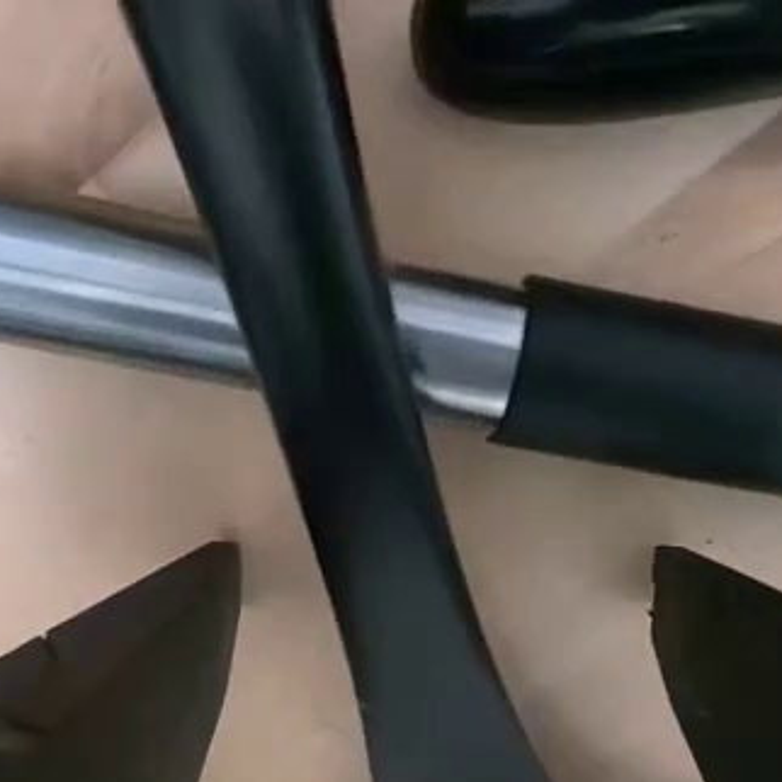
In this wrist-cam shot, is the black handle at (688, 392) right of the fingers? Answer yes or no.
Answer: Yes
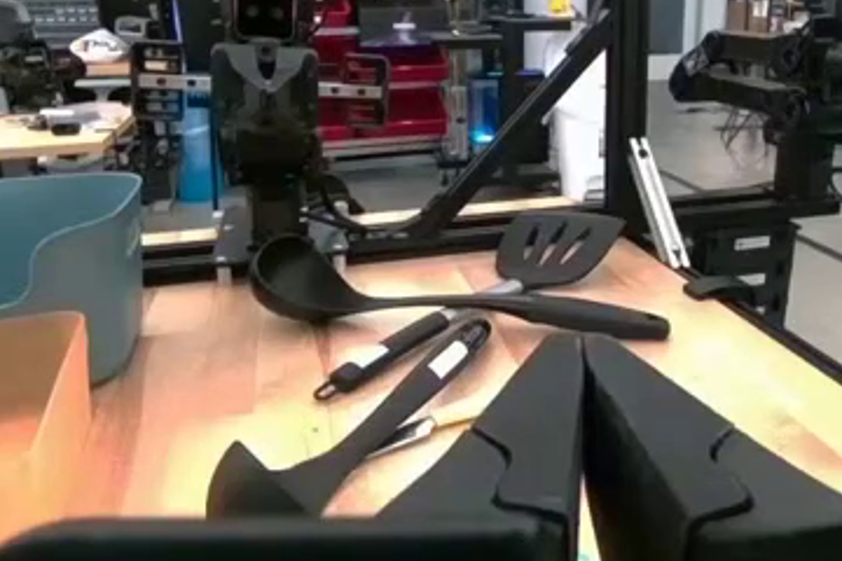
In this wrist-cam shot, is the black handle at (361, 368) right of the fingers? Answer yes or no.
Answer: No
